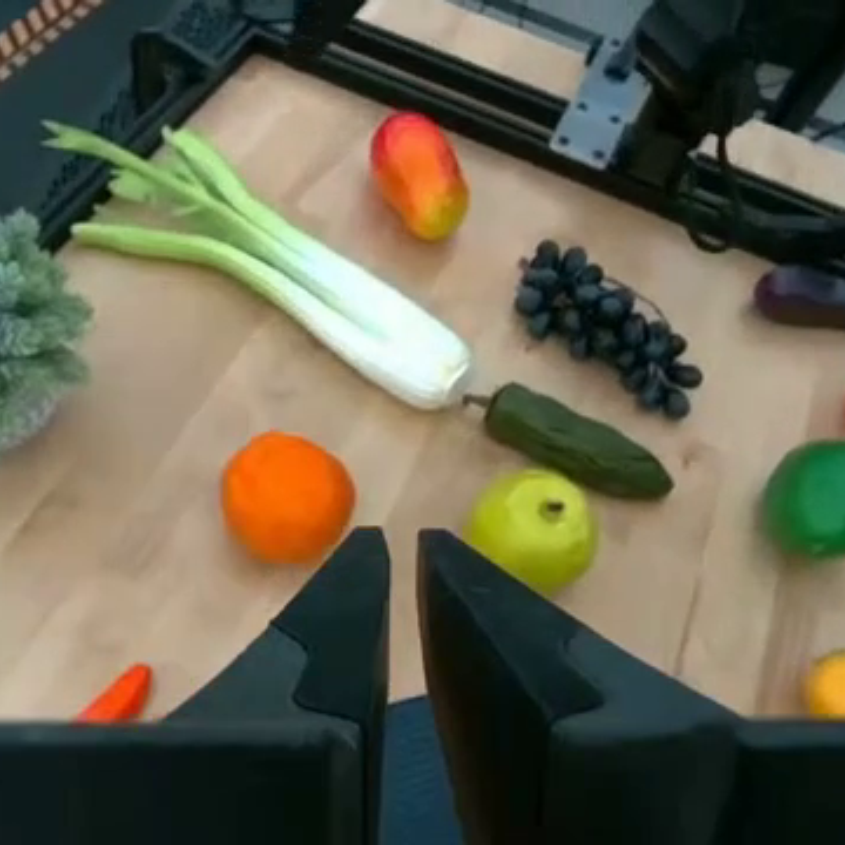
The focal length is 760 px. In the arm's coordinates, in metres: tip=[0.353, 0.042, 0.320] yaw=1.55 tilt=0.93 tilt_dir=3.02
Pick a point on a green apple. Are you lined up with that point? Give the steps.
Green apple: pixel (533, 529)
Spot straight below the gripper: (265, 817)
Offset right in the image: about 0.134 m
Offset up in the image: about 0.133 m
Image right, in the arm's axes = (cos(yaw), sin(yaw)) = (cos(1.55), sin(1.55)) = (0.021, 1.000)
Image up, in the arm's axes = (-sin(yaw), cos(yaw)) = (-1.000, 0.021)
Move = offset right * image right + offset up * image up = 0.134 * (0.021, 1.000) + 0.133 * (-1.000, 0.021) = (-0.130, 0.137) m
New position = tip + move = (0.353, 0.042) + (-0.130, 0.137) = (0.223, 0.179) m
Length of the move = sqrt((-0.130)^2 + 0.137^2) = 0.189 m
Lined up (within 0.02 m)? 0.189 >= 0.02, so no
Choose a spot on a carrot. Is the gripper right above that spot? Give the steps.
Carrot: pixel (120, 693)
Spot straight below the gripper: (265, 817)
Offset right in the image: about -0.078 m
Offset up in the image: about 0.055 m
Image right, in the arm's axes = (cos(yaw), sin(yaw)) = (cos(1.55), sin(1.55)) = (0.021, 1.000)
Image up, in the arm's axes = (-sin(yaw), cos(yaw)) = (-1.000, 0.021)
Move = offset right * image right + offset up * image up = -0.078 * (0.021, 1.000) + 0.055 * (-1.000, 0.021) = (-0.057, -0.077) m
New position = tip + move = (0.353, 0.042) + (-0.057, -0.077) = (0.296, -0.035) m
Length of the move = sqrt((-0.057)^2 + (-0.077)^2) = 0.096 m
Lined up (within 0.02 m)? 0.096 >= 0.02, so no
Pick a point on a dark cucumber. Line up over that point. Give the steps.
Dark cucumber: pixel (580, 447)
Spot straight below the gripper: (265, 817)
Offset right in the image: about 0.188 m
Offset up in the image: about 0.207 m
Image right, in the arm's axes = (cos(yaw), sin(yaw)) = (cos(1.55), sin(1.55)) = (0.021, 1.000)
Image up, in the arm's axes = (-sin(yaw), cos(yaw)) = (-1.000, 0.021)
Move = offset right * image right + offset up * image up = 0.188 * (0.021, 1.000) + 0.207 * (-1.000, 0.021) = (-0.203, 0.192) m
New position = tip + move = (0.353, 0.042) + (-0.203, 0.192) = (0.150, 0.234) m
Length of the move = sqrt((-0.203)^2 + 0.192^2) = 0.279 m
Lined up already (within 0.02 m)? 0.279 >= 0.02, so no
